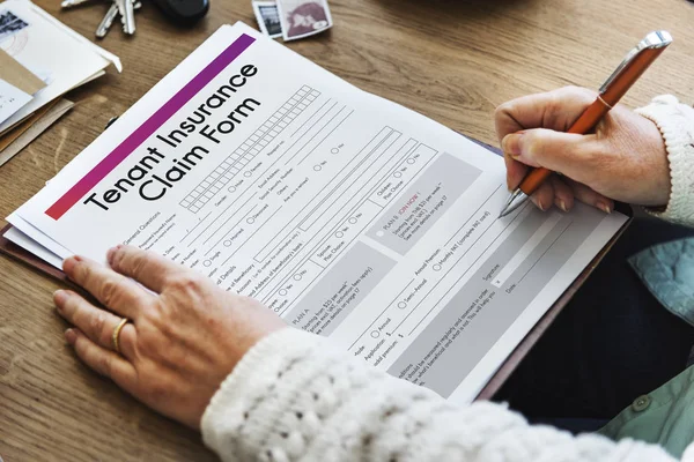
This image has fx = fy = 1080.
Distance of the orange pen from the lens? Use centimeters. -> Maybe 56.6 centimeters.
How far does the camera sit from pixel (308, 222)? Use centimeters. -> Maybe 58.1 centimeters.
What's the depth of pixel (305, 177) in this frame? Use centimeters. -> That's 59.5 centimeters.
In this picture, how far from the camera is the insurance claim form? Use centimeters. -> Close to 58.4 centimeters.
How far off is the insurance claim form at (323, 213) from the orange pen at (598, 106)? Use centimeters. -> Roughly 15.6 centimeters in a straight line.
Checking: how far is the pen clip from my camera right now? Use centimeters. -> It's roughly 53.4 centimeters from the lens.
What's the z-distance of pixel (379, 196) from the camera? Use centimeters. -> That's 59.0 centimeters.
